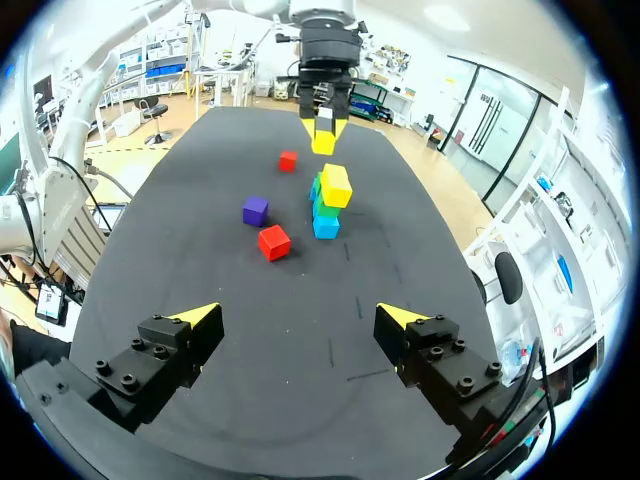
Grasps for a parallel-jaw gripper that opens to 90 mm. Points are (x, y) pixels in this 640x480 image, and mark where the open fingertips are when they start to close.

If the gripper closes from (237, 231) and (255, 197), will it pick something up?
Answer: Yes

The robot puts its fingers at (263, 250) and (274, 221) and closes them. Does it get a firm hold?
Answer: No

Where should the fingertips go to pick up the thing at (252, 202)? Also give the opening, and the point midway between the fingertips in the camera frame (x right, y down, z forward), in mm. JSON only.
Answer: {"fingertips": [[239, 211], [272, 219]], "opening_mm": 53, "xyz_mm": [-77, -27, 313]}

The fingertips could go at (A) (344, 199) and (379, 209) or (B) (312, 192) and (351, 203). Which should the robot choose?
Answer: B

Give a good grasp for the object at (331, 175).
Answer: [[309, 190], [352, 198]]

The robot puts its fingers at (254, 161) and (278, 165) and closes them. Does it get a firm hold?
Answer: No

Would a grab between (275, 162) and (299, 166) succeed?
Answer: Yes

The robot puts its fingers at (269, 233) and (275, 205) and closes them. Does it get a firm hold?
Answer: No

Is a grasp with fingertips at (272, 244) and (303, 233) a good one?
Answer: No

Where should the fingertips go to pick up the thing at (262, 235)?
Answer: [[260, 260], [293, 246]]

